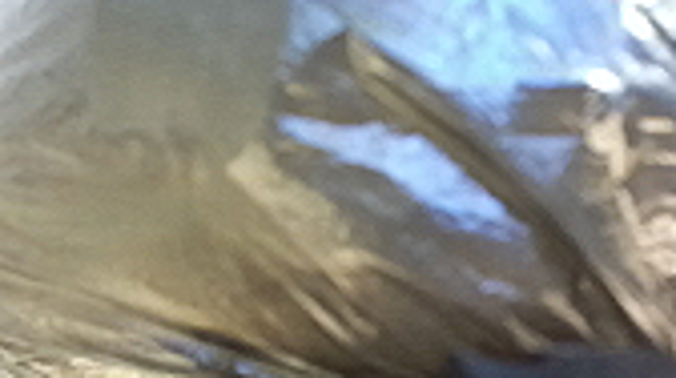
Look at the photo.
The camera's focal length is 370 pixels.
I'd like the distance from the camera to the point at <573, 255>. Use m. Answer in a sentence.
The estimated depth of the point at <573, 255> from the camera is 0.221m.

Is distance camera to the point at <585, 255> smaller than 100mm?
nope

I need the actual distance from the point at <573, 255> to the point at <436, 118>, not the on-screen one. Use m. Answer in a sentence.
Measured in 3D, the distance from the point at <573, 255> to the point at <436, 118> is 0.118m.

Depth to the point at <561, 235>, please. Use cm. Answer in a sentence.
The camera is separated from the point at <561, 235> by 21.9cm.

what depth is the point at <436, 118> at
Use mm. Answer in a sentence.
The distance between the lens and the point at <436, 118> is 217mm.

